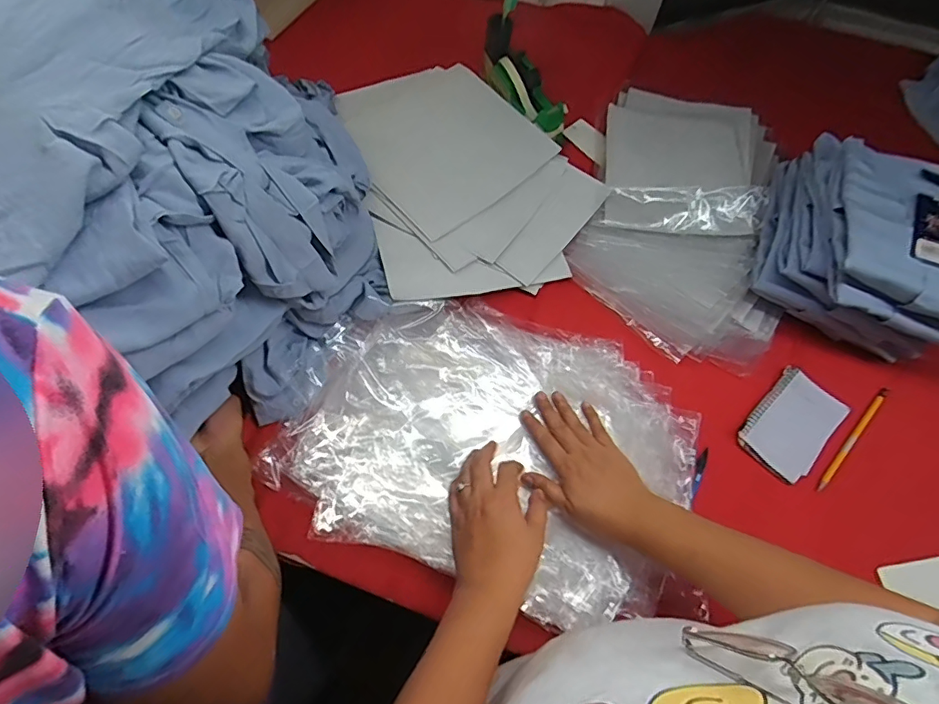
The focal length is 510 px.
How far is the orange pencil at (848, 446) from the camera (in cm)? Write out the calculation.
Opposite edges: (886, 389), (818, 490)
True size across the line of sight ≈ 15.5 cm
Apparent size = √((886 − 818)² + (490 − 389)²) = 122 px
Depth = focal length × true size ÷ apparent size = 510 × 15.5 ÷ 122 = 64.8 cm
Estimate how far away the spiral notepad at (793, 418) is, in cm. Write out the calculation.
Opposite edges: (820, 387), (761, 464)
True size across the line of sight ≈ 12.3 cm
Apparent size = √((820 − 761)² + (464 − 387)²) = 97 px
Depth = focal length × true size ÷ apparent size = 510 × 12.3 ÷ 97 = 64.7 cm
